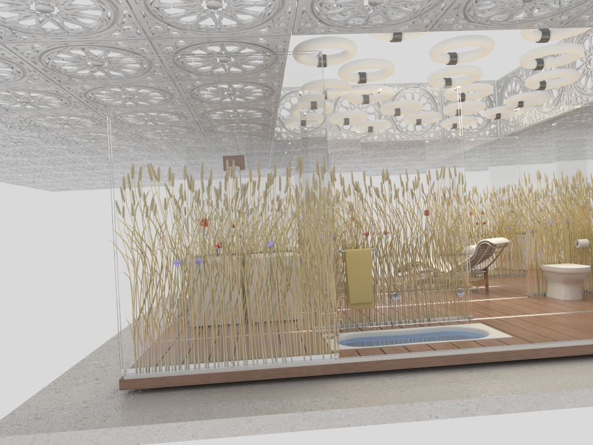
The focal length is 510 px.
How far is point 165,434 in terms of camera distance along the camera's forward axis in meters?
3.53

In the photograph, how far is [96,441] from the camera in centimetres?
350

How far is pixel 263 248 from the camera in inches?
168

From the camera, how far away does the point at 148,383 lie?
4.21m

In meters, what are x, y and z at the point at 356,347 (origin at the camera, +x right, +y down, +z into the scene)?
(0.55, 1.14, 4.68)

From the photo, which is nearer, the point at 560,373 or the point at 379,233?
the point at 560,373

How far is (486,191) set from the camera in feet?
31.4

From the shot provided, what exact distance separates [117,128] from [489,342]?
3.72 m

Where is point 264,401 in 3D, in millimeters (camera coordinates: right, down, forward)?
(-242, 1348, 3874)

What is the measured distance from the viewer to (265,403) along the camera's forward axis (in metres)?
3.82

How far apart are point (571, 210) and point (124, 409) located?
6.23m

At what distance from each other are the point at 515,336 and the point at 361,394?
1819 millimetres

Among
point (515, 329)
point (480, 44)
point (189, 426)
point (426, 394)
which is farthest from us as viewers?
point (480, 44)

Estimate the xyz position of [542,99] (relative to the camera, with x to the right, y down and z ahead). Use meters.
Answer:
(4.13, -2.06, 8.63)

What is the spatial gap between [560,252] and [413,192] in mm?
2850

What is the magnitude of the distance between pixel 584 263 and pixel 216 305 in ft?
17.9

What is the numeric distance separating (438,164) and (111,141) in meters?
3.41

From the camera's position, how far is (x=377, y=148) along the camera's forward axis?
5.63 metres

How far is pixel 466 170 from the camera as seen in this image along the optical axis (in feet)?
31.4

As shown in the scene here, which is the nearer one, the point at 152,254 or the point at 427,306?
the point at 152,254

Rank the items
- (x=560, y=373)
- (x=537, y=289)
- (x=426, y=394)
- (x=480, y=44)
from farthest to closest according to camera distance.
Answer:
(x=537, y=289), (x=480, y=44), (x=560, y=373), (x=426, y=394)

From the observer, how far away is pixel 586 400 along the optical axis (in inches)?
148

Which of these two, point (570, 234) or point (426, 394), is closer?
point (426, 394)
